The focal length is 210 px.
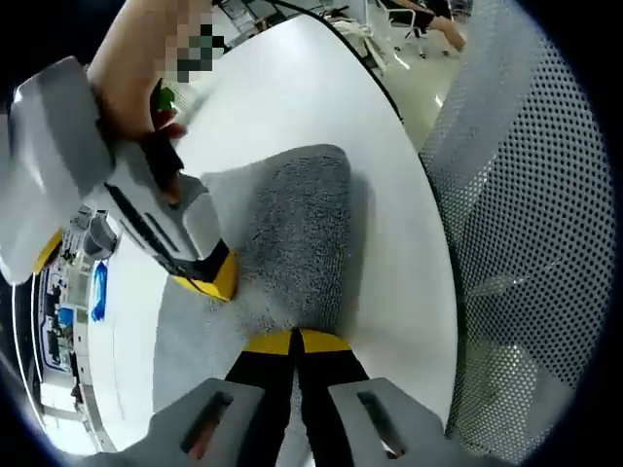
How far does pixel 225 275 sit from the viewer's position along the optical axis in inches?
4.80

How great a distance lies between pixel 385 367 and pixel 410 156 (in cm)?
14.9

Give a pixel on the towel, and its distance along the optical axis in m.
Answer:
[292, 233], 0.135 m

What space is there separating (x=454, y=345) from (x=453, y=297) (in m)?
0.030

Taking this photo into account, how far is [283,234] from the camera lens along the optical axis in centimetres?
13.7

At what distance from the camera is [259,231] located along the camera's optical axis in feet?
0.475

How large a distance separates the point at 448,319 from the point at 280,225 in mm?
124

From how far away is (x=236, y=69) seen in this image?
0.472 m

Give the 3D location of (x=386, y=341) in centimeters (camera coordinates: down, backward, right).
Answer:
(6.1, -10.2, 4.8)

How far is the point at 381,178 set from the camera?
0.140 metres

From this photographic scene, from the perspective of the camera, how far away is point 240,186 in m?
0.166

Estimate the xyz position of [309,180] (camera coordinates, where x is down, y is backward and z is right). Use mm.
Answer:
(-39, -140, 3)

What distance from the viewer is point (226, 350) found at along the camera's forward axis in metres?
0.127

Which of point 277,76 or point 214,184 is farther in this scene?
point 277,76

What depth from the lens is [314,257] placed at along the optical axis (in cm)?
12.8

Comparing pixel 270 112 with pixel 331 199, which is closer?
pixel 331 199

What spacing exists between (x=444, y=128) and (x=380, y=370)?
0.166 meters

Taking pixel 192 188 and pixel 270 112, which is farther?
pixel 270 112
